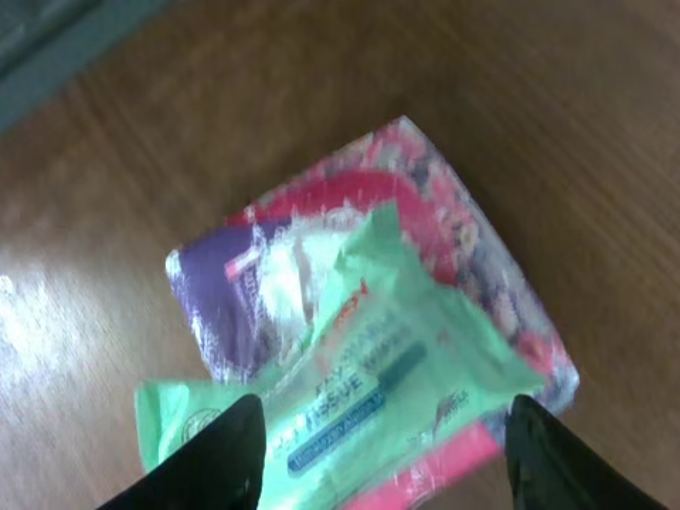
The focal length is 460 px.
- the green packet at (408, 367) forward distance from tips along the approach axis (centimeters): 3
